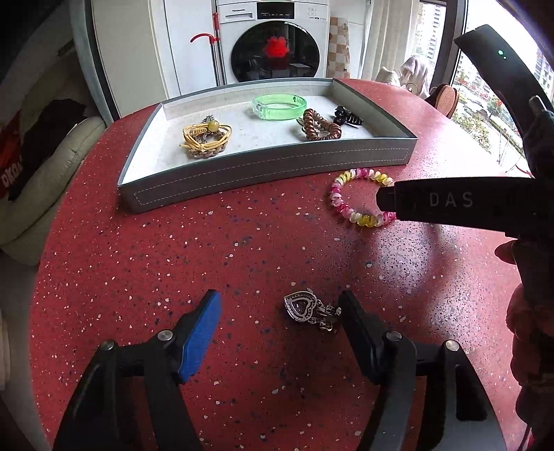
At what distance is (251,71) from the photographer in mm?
909

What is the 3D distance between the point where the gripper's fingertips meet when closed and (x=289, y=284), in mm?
8

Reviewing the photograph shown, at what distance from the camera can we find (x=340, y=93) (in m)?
0.280

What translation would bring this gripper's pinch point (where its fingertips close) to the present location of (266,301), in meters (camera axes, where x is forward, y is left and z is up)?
(-0.005, 0.007, -0.004)

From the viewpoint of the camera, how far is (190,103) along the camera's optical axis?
26.4 centimetres

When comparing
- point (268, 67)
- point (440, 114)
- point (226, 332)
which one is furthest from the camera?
point (268, 67)

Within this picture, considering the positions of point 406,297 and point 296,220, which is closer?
point 406,297

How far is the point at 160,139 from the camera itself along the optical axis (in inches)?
9.29

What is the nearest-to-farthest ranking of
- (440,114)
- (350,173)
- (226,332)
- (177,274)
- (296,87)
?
(226,332) → (177,274) → (350,173) → (296,87) → (440,114)

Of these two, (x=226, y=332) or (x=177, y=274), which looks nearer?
(x=226, y=332)

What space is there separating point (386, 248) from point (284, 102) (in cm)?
25.8

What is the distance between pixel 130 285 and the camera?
0.423ft

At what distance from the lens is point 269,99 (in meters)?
0.270

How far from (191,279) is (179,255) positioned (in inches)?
0.90

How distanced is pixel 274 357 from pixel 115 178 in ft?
0.869

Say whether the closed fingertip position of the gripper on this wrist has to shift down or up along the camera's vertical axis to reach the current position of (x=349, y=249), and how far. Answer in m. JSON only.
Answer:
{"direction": "up", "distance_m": 0.026}

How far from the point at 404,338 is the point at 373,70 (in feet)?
4.414

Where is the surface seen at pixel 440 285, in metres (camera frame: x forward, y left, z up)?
(0.125, -0.122, -0.036)

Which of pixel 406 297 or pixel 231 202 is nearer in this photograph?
pixel 406 297

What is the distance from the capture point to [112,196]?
185 mm

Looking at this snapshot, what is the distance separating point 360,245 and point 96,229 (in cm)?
24.8

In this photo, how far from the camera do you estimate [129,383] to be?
89 mm

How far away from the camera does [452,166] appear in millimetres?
210

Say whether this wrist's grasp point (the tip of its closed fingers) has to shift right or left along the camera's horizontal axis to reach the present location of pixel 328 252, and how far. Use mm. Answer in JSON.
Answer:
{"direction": "right", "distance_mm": 33}

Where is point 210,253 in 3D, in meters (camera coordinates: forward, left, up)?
(0.144, 0.048, -0.011)

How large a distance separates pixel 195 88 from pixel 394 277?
1313mm

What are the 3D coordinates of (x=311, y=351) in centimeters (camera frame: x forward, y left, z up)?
(10.8, -1.8, -6.4)
